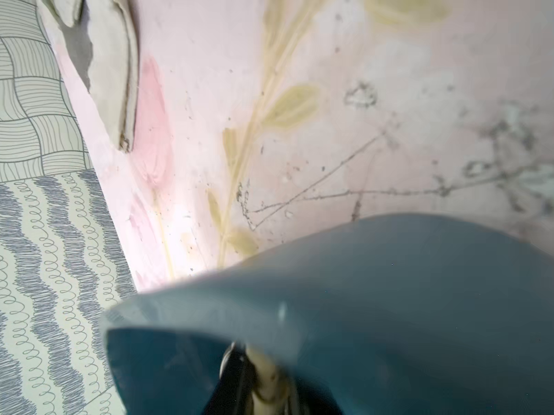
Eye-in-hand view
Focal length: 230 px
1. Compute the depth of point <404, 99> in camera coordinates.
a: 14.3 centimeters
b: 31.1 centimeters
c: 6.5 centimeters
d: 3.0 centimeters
c
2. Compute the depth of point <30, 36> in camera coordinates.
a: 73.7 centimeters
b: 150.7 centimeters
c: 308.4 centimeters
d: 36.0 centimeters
d
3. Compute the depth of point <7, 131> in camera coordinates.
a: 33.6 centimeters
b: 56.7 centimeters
a
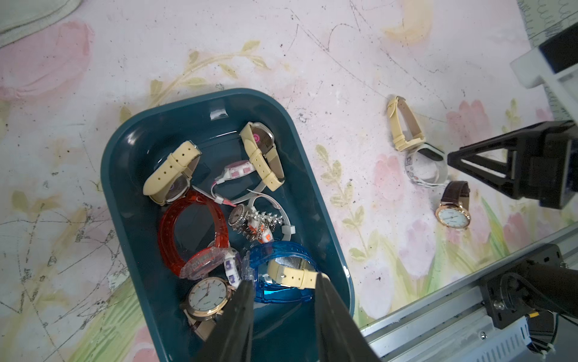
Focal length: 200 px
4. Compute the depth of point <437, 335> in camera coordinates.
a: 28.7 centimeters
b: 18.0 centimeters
a
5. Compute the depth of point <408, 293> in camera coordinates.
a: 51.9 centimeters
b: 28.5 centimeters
b
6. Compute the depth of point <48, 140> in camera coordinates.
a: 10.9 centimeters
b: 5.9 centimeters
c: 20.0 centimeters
c
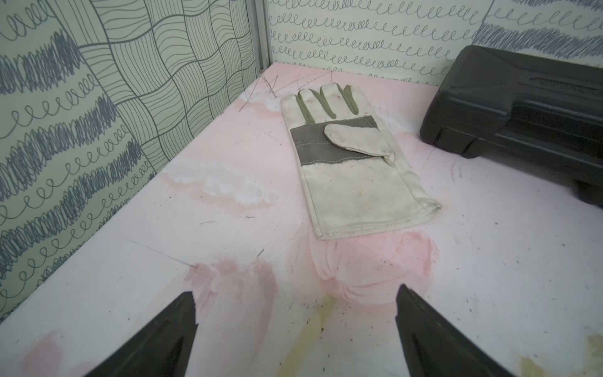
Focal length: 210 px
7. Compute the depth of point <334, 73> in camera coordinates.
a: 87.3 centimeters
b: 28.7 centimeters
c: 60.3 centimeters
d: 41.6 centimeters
d
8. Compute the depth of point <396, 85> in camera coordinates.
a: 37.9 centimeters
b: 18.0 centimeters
a
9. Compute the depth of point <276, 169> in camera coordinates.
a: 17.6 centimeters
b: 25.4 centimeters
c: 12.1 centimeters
b
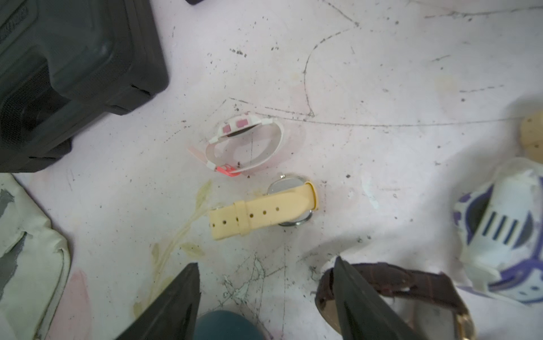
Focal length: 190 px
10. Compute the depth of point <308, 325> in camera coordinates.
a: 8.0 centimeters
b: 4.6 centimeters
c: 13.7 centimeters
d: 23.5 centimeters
c
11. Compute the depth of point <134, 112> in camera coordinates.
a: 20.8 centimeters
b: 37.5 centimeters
a
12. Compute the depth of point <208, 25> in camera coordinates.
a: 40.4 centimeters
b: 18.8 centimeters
b
